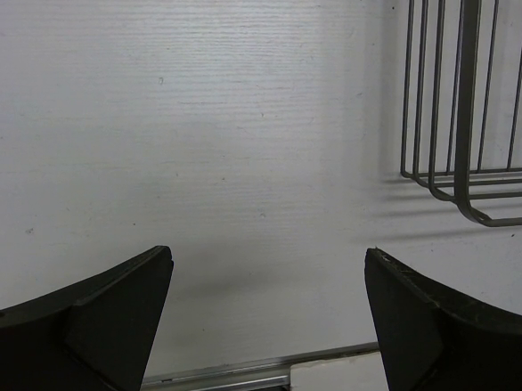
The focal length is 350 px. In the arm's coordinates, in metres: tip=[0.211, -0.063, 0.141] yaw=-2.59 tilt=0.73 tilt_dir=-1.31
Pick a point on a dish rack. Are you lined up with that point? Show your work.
Dish rack: at (468, 155)
Spot straight below the gripper: (231, 207)
Gap right in the picture ~ 0.112 m
Gap up in the picture ~ 0.043 m
Picture right, in the arm's axes = (cos(yaw), sin(yaw)) = (cos(-2.59), sin(-2.59)) = (-0.852, -0.524)
Picture up, in the arm's axes = (-sin(yaw), cos(yaw)) = (0.524, -0.852)
Move = gap right * picture right + gap up * picture up = 0.112 * (-0.852, -0.524) + 0.043 * (0.524, -0.852) = (-0.073, -0.095) m
New position = tip + move = (0.211, -0.063) + (-0.073, -0.095) = (0.138, -0.158) m
Length of the move = sqrt((-0.073)**2 + (-0.095)**2) = 0.120 m
Lined up (within 0.02 m)? 0.120 >= 0.02, so no
